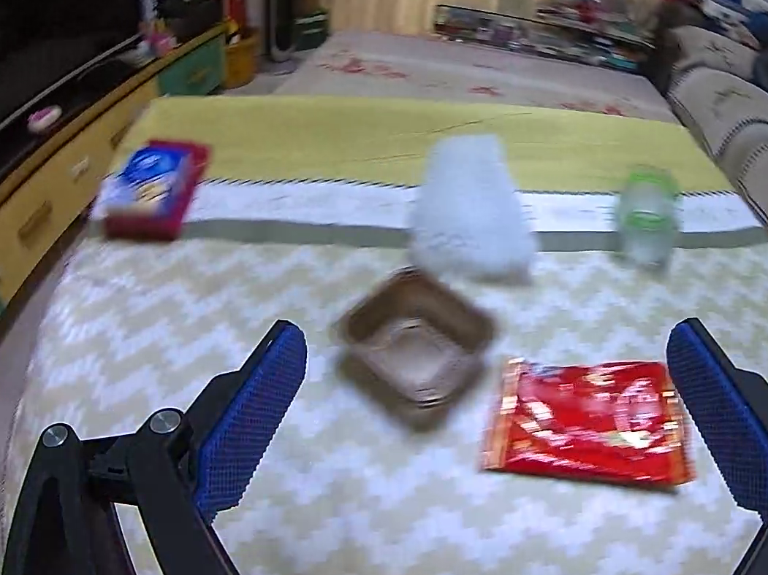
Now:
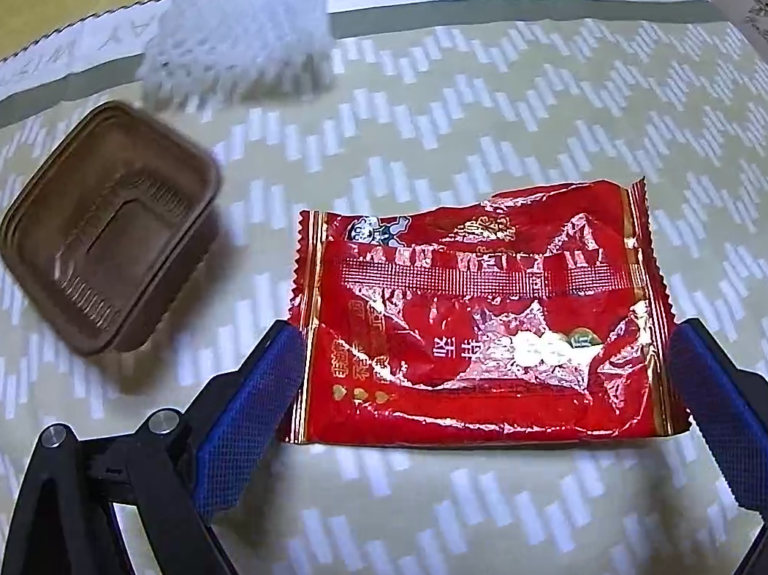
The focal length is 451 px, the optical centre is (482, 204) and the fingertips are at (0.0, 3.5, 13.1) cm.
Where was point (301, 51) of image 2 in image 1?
[519, 259]
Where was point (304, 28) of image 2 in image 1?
[521, 245]
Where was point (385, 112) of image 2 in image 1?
[564, 303]
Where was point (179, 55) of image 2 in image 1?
[441, 242]
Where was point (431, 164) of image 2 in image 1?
[590, 336]
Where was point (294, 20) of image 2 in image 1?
[512, 236]
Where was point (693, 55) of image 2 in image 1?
[742, 272]
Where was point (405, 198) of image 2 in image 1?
[578, 352]
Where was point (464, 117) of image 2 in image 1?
[607, 310]
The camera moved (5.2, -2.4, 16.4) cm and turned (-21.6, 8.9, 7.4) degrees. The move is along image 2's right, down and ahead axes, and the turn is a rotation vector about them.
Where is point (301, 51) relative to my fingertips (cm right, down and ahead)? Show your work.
In image 1: (519, 259)
Lens distortion: too large to triangulate
Estimated depth ≈ 15.3 cm
Right of the camera ≈ -6.8 cm
Down from the camera ≈ -5.8 cm
Offset = (right, down, depth) - fingertips = (-6.8, -5.8, 15.3) - (0.0, 3.5, 13.1) = (-6.8, -9.3, 2.2) cm
Between the fingers? no
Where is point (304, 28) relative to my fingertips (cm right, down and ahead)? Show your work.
In image 1: (521, 245)
Lens distortion: too large to triangulate
Estimated depth ≈ 15.3 cm
Right of the camera ≈ -6.8 cm
Down from the camera ≈ -6.7 cm
Offset = (right, down, depth) - fingertips = (-6.8, -6.7, 15.3) - (0.0, 3.5, 13.1) = (-6.8, -10.2, 2.2) cm
Between the fingers? no
